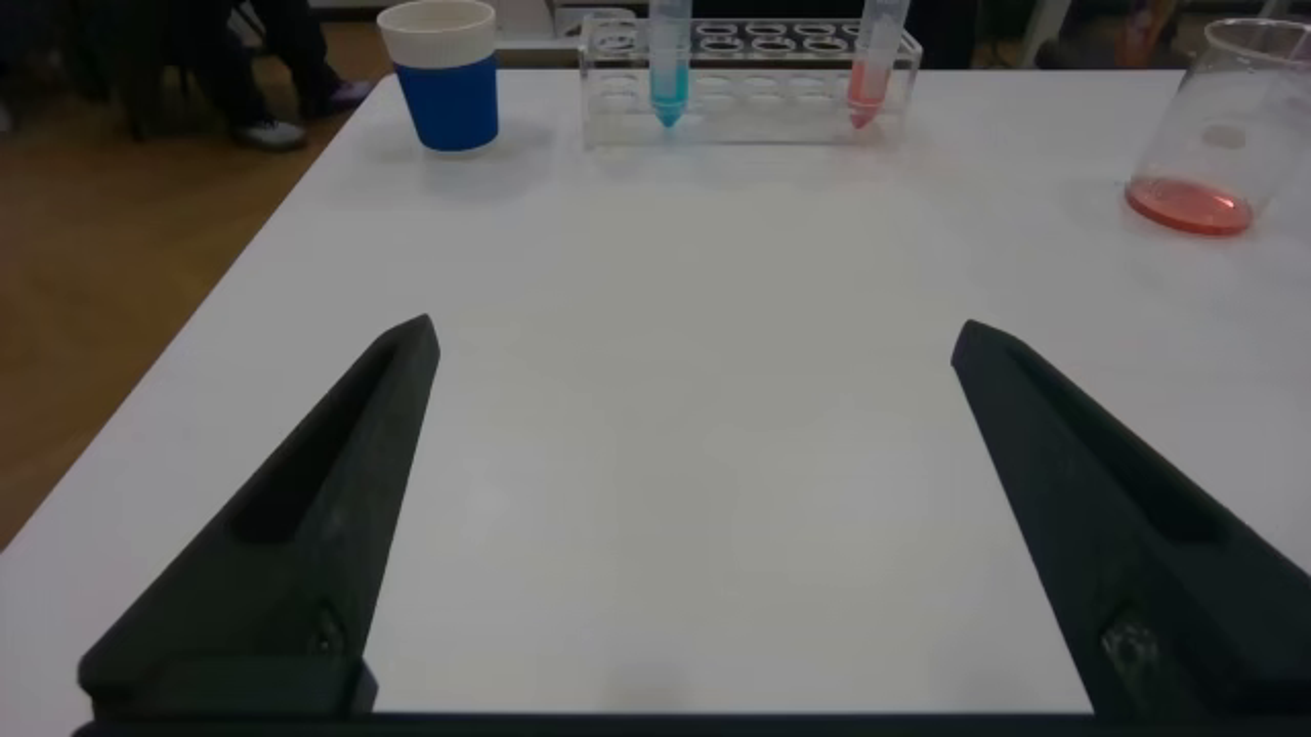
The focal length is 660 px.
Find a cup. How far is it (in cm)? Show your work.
Position in the image: (439, 31)
Edge pixels: (397, 77), (494, 75)
Size in the image = √((494 - 397)² + (77 - 75)²) = 97 px
True size ≈ 6.4 cm
Distance from the camera = focal length × true size / size in the image = 660 × 6.4 / 97 = 43.5 cm
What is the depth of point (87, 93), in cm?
206.9
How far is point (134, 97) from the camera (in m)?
2.00
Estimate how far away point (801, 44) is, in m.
0.49
